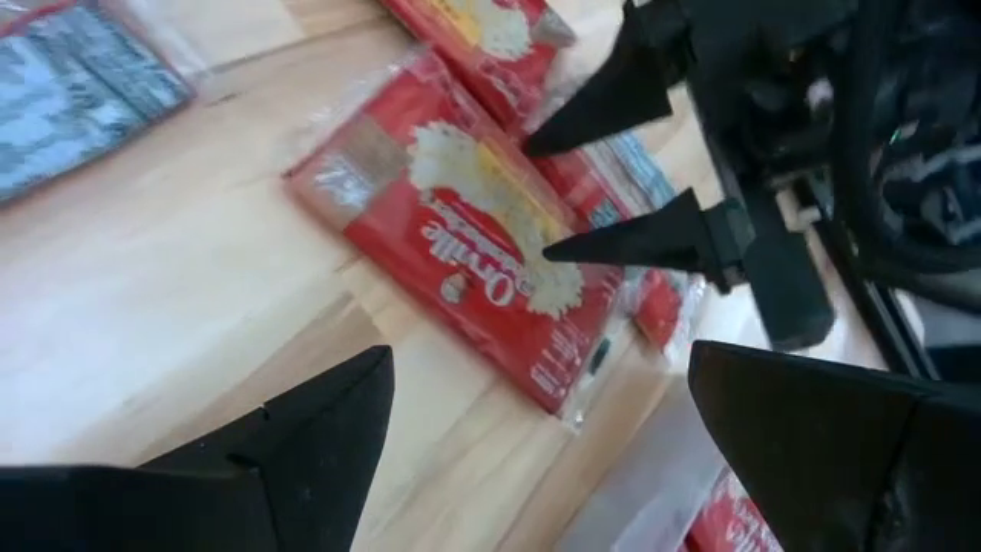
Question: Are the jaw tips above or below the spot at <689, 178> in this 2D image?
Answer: below

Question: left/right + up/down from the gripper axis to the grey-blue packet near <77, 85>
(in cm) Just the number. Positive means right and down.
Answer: [-14.7, -6.1]

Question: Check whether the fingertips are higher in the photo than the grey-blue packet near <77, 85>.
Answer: no

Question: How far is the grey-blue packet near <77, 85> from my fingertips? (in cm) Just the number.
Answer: 17.6

